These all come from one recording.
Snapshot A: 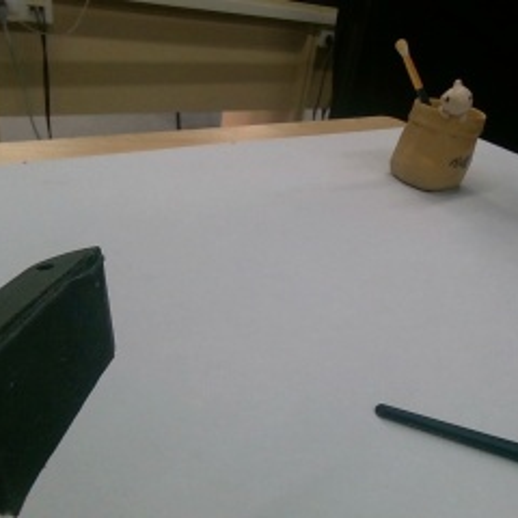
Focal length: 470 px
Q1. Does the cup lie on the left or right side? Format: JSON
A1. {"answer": "right"}

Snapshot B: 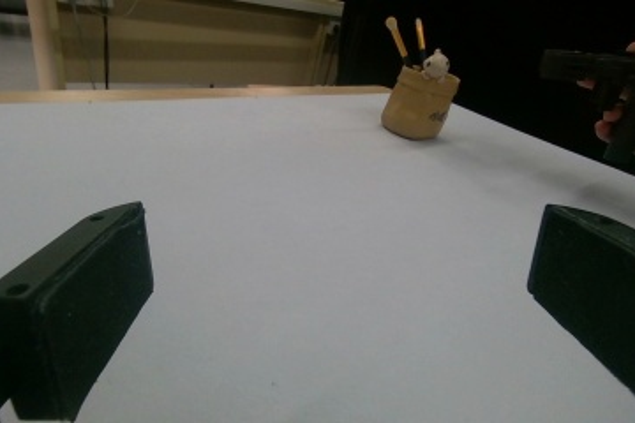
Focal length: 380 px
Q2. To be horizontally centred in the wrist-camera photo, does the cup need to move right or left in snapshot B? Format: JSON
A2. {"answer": "left"}

